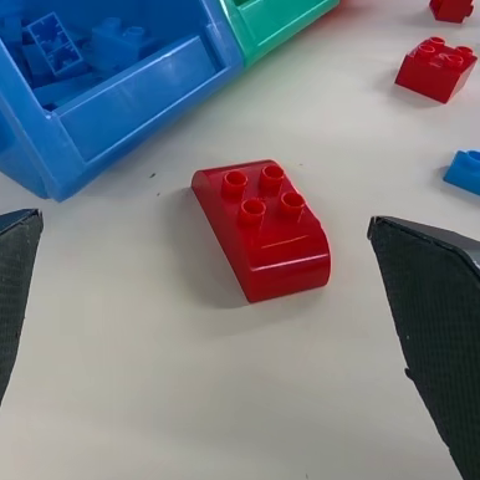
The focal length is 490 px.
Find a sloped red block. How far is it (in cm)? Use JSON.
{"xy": [263, 226], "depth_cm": 17.5}
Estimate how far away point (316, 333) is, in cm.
16.0
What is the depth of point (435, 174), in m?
0.224
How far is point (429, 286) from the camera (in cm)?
8.1
